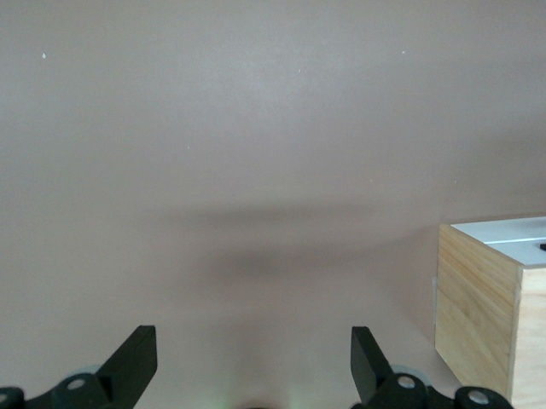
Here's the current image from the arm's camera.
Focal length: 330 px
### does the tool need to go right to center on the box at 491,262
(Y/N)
Y

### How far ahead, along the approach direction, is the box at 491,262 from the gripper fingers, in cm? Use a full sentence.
The fingertips would draw even with the box at 491,262 after a forward move of 28.2 cm.

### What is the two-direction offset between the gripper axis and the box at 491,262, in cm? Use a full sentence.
To line the gripper up with the box at 491,262 in its own frame, it should move 30.5 cm right and 3.6 cm down.

